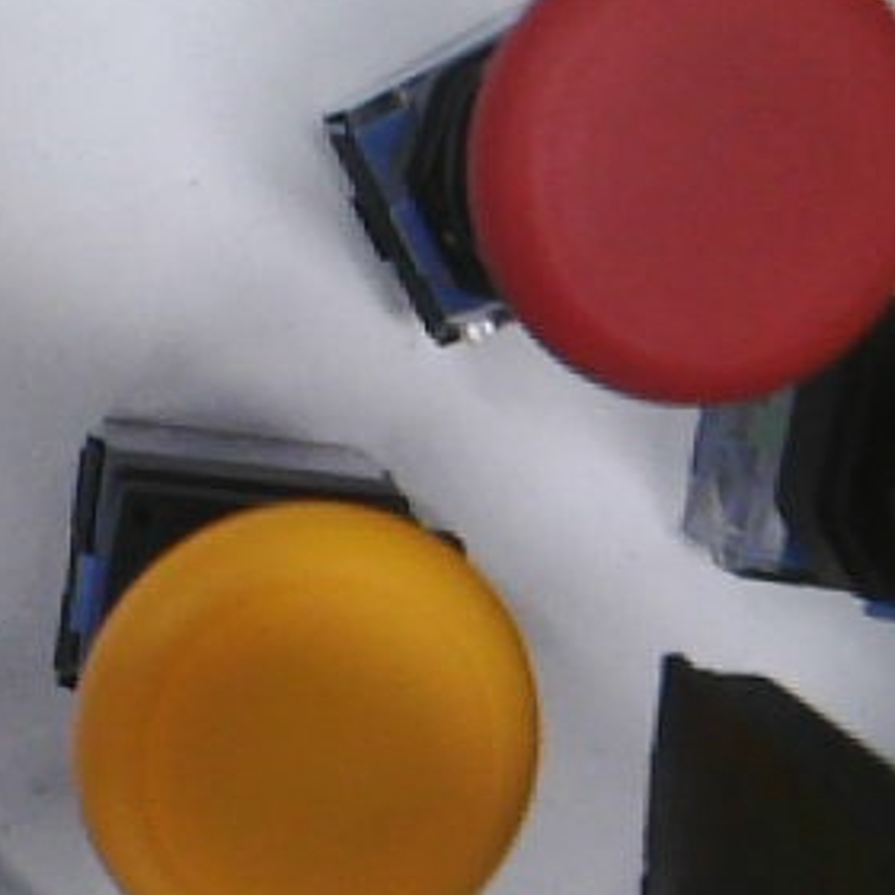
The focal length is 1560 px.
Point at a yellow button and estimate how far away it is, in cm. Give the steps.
Position in the image: (305, 730)
Edges: (78, 736), (535, 736)
Span in the image = 535 - 78 = 457 px
Actual span ≈ 3.7 cm
Depth = focal length · actual span / span in the image = 1560 · 3.7 / 457 = 12.6 cm
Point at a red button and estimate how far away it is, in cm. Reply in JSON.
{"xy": [704, 155], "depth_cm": 12.4}
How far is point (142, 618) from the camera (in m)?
0.12
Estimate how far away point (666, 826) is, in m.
0.12
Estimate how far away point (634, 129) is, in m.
0.12
